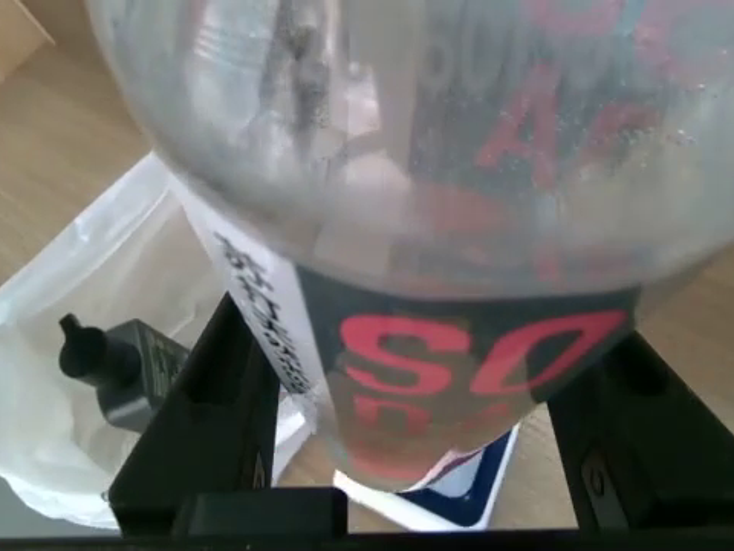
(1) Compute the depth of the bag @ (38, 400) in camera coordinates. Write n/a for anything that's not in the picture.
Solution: 35.1cm
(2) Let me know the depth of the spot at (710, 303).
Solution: 36.0cm
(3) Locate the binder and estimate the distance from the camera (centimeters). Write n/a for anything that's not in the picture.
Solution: n/a
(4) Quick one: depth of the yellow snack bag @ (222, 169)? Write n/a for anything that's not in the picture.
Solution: n/a
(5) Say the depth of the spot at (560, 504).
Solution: 31.9cm
